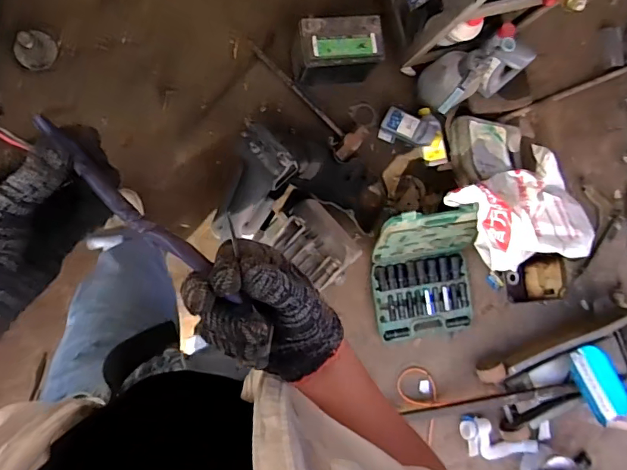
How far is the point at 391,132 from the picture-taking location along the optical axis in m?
1.46

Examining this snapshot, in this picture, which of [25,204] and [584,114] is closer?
[25,204]

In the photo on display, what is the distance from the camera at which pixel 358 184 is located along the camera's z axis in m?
1.47

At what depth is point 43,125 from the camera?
12.60 inches

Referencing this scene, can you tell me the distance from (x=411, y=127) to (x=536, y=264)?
2.041 ft

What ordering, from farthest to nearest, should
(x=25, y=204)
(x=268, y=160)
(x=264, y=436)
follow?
1. (x=268, y=160)
2. (x=25, y=204)
3. (x=264, y=436)

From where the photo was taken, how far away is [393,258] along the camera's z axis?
4.855 ft

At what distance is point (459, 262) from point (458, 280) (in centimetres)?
6.1

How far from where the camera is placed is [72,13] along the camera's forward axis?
52.85 inches

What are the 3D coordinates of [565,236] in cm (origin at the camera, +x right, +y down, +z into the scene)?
(75.3, 0.4, 140.7)

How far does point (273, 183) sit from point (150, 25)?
620 mm

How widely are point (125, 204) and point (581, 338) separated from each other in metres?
1.60

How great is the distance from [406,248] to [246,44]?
0.79 meters

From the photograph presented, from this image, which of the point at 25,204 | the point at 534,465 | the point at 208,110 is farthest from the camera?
the point at 534,465

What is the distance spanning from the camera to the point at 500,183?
4.480 feet

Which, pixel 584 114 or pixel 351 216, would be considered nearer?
pixel 351 216

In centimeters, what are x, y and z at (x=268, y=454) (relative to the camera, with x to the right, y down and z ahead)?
(-2.5, 12.1, 26.1)

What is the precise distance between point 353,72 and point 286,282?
4.149 feet

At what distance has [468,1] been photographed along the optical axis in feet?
3.46

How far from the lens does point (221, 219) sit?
1.31 m

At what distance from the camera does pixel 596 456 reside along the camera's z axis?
1.65 metres

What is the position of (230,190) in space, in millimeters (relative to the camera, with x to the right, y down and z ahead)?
(-234, -126, 1324)

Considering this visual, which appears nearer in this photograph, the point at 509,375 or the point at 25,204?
the point at 25,204
